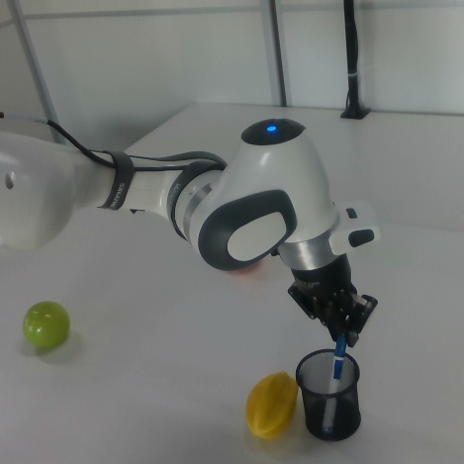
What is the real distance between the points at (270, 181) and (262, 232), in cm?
5.4
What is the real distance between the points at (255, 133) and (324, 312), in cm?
29.9
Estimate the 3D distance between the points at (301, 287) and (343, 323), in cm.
9.2
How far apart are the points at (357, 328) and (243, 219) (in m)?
0.271
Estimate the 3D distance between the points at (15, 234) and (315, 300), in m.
0.411
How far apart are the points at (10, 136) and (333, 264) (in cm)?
39.2
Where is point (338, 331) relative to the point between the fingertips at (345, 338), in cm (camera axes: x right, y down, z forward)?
-1.0, -0.9, 0.4
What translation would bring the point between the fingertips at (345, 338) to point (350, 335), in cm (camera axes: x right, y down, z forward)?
0.3, -0.9, -2.8
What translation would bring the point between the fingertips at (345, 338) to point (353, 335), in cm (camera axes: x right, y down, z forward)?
0.7, -1.0, -3.3
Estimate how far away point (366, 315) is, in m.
0.771
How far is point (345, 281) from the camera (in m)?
0.765
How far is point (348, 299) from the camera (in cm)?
77.5
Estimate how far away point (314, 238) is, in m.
0.697
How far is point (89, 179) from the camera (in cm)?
63.1
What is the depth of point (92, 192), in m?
0.649
